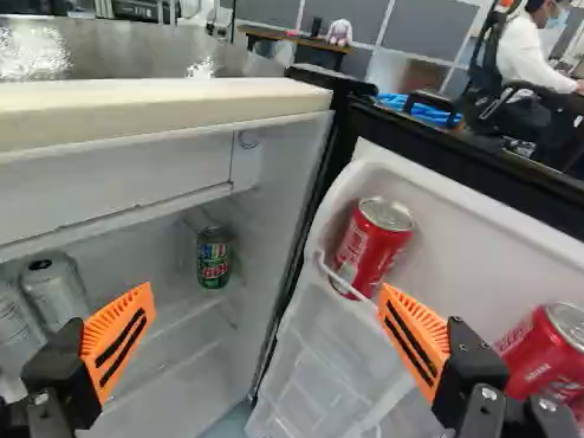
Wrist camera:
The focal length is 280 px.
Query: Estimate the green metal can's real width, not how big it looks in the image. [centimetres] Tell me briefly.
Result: Probably around 6.4 centimeters.
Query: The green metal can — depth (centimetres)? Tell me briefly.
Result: 50.8 centimeters.
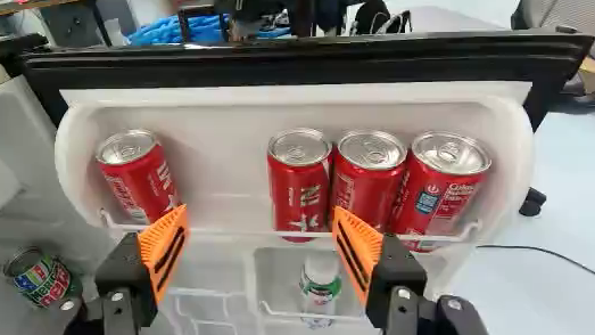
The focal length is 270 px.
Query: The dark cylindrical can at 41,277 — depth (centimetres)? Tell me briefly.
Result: 40.1 centimeters.
